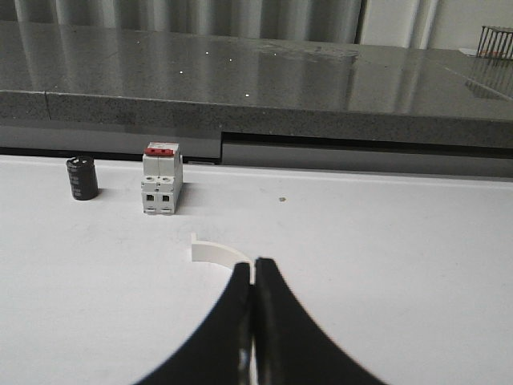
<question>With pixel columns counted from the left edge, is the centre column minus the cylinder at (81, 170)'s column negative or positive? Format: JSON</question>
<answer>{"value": "positive"}</answer>
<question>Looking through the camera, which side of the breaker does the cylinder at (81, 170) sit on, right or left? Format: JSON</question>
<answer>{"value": "left"}</answer>
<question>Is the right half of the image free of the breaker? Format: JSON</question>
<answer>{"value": "yes"}</answer>
